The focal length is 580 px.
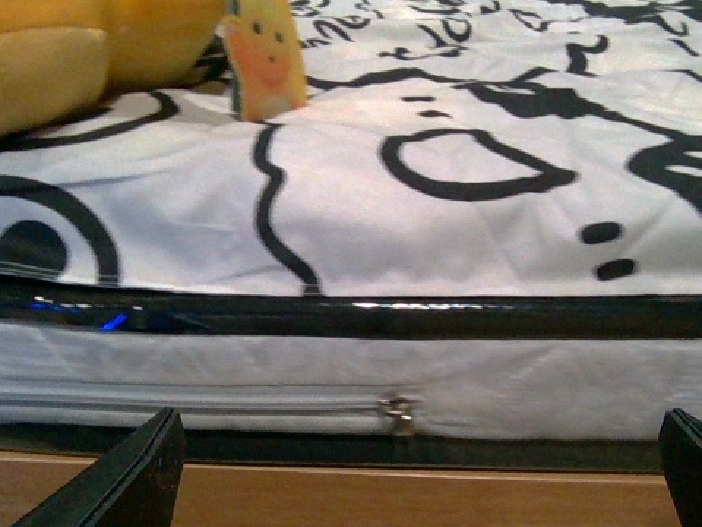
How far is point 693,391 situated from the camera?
206 mm

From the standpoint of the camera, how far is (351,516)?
23.0 cm

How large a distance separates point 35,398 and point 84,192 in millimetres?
83

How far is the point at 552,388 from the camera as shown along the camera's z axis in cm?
21.1

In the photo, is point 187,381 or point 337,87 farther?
point 337,87

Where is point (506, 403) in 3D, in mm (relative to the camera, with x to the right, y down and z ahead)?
(59, 53, 216)

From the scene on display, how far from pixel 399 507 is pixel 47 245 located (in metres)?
0.167

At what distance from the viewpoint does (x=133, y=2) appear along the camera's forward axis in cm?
27.2

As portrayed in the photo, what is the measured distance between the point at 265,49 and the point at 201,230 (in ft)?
0.399

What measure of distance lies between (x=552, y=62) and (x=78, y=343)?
1.158 ft

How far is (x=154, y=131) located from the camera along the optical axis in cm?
25.3

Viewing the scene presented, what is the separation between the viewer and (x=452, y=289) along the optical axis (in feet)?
0.669

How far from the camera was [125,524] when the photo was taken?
77mm

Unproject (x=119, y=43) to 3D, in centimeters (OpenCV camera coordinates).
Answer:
(-10.7, -10.2, 27.9)

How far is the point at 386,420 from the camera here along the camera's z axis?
0.222 meters

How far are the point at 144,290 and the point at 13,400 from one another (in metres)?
0.076

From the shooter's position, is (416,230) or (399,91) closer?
(416,230)

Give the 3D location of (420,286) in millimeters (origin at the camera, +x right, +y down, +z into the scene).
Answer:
(24, 8, 204)

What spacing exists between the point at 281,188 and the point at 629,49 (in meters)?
0.359

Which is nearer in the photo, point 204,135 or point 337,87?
point 204,135

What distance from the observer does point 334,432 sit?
22.5cm
